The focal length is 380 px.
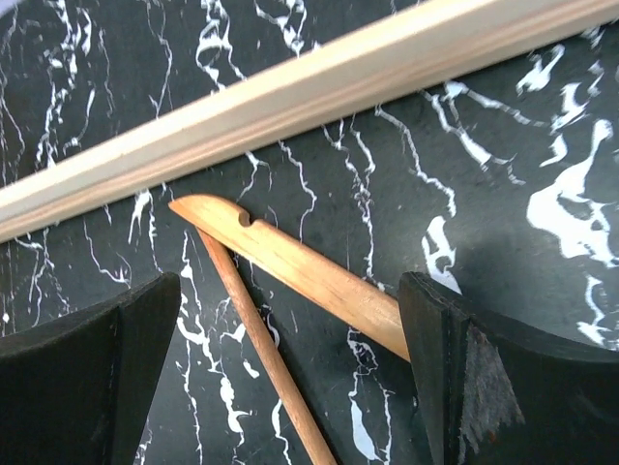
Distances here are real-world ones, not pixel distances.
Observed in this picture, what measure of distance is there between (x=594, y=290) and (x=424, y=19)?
0.124 m

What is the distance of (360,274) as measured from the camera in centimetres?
18.4

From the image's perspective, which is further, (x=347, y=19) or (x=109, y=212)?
(x=109, y=212)

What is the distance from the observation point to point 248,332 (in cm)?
19.6

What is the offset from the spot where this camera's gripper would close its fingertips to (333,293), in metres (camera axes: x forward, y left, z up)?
(0.027, -0.019, -0.010)

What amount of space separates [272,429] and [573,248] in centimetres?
16.2

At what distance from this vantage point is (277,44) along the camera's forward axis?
21.5 centimetres

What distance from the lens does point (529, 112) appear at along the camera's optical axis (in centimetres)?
16.3

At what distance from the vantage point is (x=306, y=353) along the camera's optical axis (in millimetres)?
190

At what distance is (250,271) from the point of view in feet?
0.679

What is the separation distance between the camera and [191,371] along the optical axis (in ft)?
0.704

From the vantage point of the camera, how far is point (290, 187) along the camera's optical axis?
203 millimetres

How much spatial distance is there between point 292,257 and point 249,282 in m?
0.035

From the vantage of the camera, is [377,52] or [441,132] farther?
[441,132]

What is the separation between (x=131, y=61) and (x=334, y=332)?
0.742 feet

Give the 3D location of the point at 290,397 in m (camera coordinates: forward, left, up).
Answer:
(0.184, 0.010, -0.078)

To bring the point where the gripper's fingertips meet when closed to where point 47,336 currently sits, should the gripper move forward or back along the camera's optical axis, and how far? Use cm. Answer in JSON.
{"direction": "back", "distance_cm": 6.9}

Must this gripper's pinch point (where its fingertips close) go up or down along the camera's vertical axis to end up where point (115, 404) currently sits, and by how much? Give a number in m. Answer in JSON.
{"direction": "down", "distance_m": 0.026}

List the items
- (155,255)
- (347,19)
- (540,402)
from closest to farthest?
(540,402), (347,19), (155,255)

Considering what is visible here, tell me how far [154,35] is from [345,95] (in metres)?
0.160

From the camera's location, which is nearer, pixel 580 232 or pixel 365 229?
pixel 580 232

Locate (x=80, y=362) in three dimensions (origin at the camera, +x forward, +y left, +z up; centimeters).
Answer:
(8.0, 4.9, -2.7)

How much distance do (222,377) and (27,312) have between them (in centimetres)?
17.1

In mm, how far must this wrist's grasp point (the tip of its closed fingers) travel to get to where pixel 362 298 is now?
40

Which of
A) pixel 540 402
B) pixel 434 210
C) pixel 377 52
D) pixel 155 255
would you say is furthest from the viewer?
pixel 155 255

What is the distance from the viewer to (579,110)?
0.513ft

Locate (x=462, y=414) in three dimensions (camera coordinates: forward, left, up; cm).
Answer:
(9.3, -3.8, -4.4)
